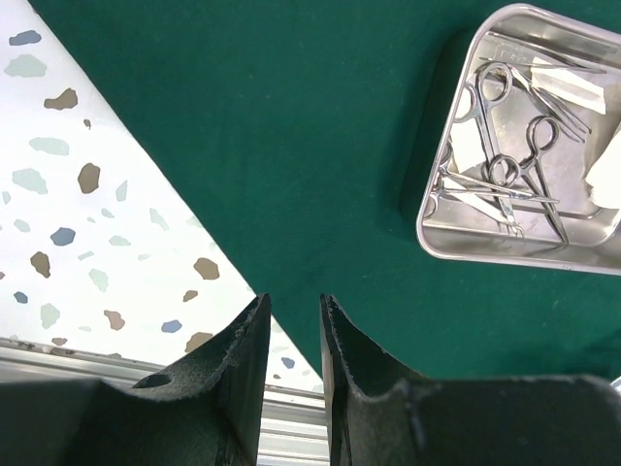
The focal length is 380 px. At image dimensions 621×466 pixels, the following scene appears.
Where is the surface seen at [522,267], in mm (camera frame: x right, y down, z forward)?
(187, 28, 342)

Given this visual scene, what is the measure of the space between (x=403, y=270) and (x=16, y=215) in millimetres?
278

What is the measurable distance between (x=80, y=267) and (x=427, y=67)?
0.275 m

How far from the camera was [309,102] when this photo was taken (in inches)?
9.74

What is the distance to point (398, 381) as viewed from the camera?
0.069 meters

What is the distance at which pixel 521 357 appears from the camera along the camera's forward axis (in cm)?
39.0

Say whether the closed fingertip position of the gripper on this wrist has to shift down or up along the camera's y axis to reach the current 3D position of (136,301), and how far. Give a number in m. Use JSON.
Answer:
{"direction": "down", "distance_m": 0.024}

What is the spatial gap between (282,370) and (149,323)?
12.0cm

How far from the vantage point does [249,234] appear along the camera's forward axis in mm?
275

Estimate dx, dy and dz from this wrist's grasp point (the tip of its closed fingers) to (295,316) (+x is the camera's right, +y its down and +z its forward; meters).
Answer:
(-0.009, 0.041, 0.163)

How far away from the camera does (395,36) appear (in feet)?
0.795

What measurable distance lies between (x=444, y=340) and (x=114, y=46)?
34.6cm

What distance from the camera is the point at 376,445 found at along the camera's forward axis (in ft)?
0.170

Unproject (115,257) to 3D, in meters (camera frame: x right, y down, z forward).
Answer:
(-0.140, 0.015, 0.262)

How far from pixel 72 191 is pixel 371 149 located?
20.0cm

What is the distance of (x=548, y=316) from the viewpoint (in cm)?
37.4

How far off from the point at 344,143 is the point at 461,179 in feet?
0.320

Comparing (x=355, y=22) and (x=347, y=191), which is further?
(x=347, y=191)

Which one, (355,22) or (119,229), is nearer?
(355,22)

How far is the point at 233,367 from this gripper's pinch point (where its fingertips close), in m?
0.070

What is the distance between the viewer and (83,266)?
26.0 centimetres

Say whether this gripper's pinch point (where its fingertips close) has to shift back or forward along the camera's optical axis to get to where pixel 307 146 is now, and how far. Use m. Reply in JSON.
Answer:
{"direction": "forward", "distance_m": 0.110}

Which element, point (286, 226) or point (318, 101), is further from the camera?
point (286, 226)

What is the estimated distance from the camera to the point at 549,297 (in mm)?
364

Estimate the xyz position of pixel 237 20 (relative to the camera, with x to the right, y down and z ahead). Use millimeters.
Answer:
(-47, -127, 221)

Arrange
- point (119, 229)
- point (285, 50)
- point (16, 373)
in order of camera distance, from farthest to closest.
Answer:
point (16, 373) > point (119, 229) > point (285, 50)

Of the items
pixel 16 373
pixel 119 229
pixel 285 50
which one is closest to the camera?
pixel 285 50
